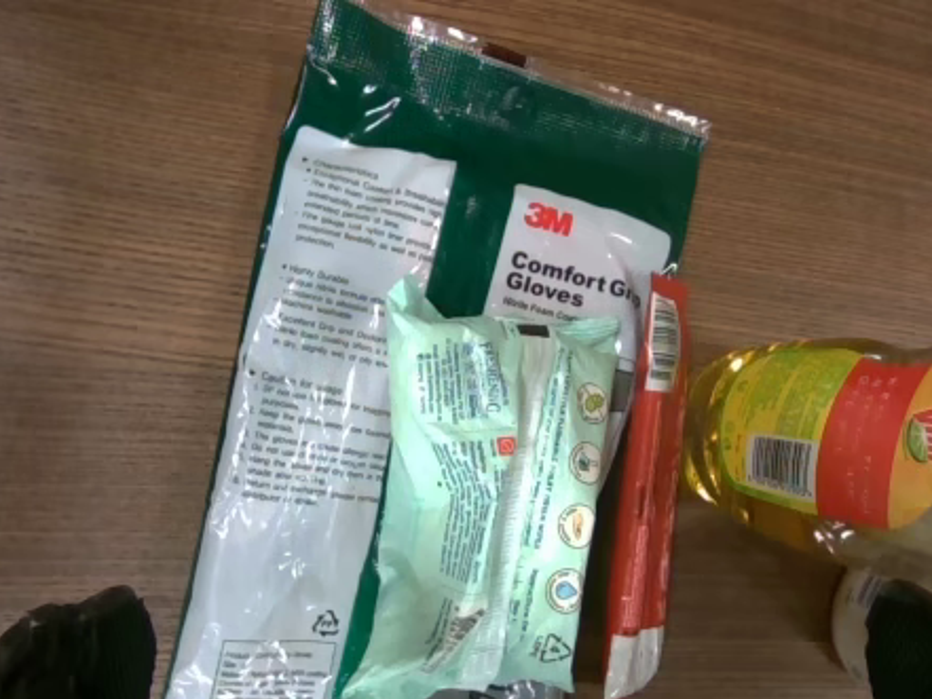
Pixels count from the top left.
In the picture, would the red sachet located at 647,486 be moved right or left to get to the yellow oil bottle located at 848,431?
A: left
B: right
B
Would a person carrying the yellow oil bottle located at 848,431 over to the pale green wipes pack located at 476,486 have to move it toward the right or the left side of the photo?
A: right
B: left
B
